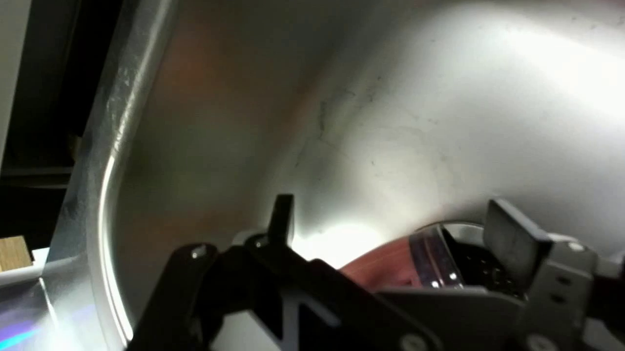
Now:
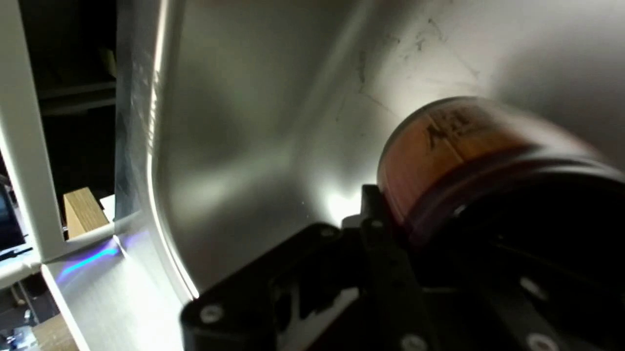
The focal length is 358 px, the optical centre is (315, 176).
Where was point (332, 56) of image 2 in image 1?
[296, 104]
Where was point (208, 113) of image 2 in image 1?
[176, 133]
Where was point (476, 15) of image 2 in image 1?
[415, 73]
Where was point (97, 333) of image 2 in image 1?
out of view
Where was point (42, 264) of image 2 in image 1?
out of view
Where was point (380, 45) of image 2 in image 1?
[338, 97]
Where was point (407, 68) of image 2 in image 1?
[361, 117]
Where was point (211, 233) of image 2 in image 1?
[156, 263]
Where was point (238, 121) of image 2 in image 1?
[203, 150]
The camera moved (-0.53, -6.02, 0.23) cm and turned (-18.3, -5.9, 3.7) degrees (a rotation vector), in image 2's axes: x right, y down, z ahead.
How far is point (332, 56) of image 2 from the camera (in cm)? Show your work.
Match in image 1: (296, 104)
Lens distortion: small
Corrected for the turn = (296, 104) rotated by (18.3, 5.9, -3.7) degrees = (324, -27)
Shift in y = -27 − 56 = -83 px
Pixels from centre = -27 − 176 = -203 px
Depth = (focal length × move down − pixels from centre × move ahead) / shift = (358 × (-6.02) − (-203) × 0.23) / (-83) = (-2155.16 − (-46.69)) / (-83) = -2108.47 / (-83) = 25.4 cm
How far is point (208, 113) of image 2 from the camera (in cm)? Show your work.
Match in image 1: (176, 133)
Lens distortion: small
Corrected for the turn = (176, 133) rotated by (18.3, 5.9, -3.7) degrees = (200, 21)
Shift in y = 21 − 113 = -92 px
Pixels from centre = 21 − 176 = -155 px
Depth = (focal length × move down − pixels from centre × move ahead) / shift = (358 × (-6.02) − (-155) × 0.23) / (-92) = (-2155.16 − (-35.65)) / (-92) = -2119.51 / (-92) = 23.0 cm
